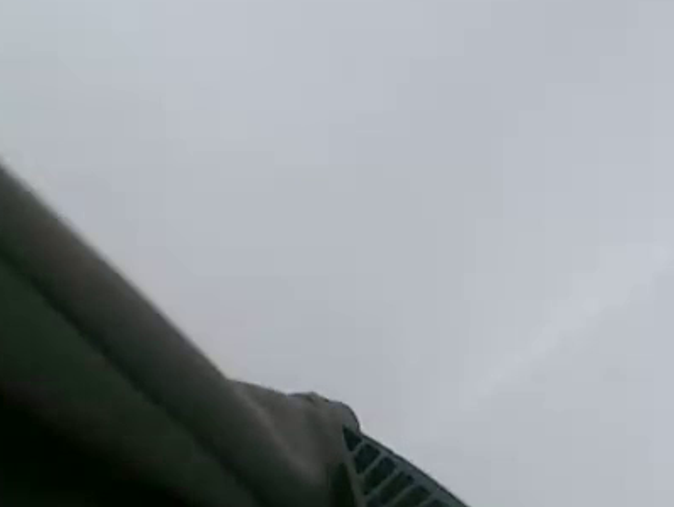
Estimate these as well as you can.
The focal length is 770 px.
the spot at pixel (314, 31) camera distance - 57.4 centimetres
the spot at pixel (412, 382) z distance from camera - 66.8 centimetres
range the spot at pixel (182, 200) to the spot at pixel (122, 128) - 7.0 centimetres
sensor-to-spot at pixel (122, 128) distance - 59.3 centimetres
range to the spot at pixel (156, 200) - 61.3 centimetres
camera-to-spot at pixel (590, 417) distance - 57.2 centimetres
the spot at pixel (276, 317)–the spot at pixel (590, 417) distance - 26.5 centimetres
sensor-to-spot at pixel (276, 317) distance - 65.2 centimetres
